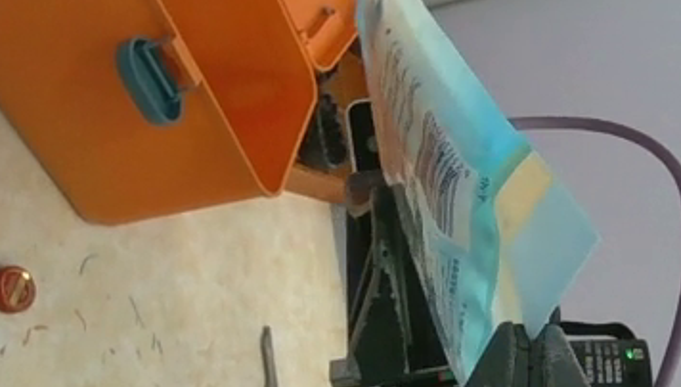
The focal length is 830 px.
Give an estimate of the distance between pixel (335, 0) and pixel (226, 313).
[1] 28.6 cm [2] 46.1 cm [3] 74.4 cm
1
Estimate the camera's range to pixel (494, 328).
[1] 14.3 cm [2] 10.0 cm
1
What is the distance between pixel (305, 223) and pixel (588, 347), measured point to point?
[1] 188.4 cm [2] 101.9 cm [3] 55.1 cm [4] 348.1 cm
3
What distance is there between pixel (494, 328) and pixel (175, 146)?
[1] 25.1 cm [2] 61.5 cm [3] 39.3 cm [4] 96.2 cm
3
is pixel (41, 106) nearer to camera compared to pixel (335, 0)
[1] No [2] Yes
2
